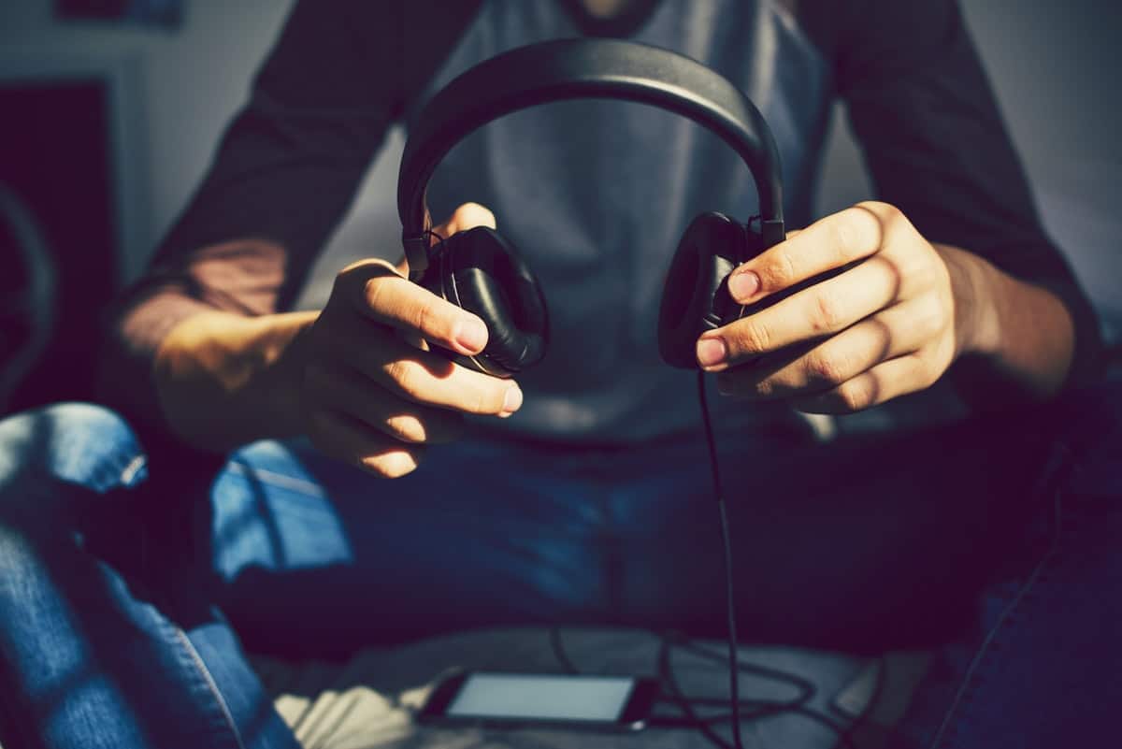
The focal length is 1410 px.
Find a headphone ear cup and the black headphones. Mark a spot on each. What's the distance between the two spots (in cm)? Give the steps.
Headphone ear cup: at (699, 286), depth: about 67.1 cm
Black headphones: at (501, 265), depth: about 70.3 cm
Difference across the image: about 9.6 cm
Depth difference = 70.3 - 67.1 = 3.2 cm
Straight-line distance = sqrt(difference across the image^2 + depth difference^2) = sqrt(9.6^2 + 3.2^2) = 10.1 cm
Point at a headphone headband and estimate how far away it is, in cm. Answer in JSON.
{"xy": [582, 83], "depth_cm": 61.7}
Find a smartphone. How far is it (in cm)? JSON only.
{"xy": [543, 701], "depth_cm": 87.3}
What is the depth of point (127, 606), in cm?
76.9
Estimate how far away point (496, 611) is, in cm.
98.9
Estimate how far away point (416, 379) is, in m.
0.682
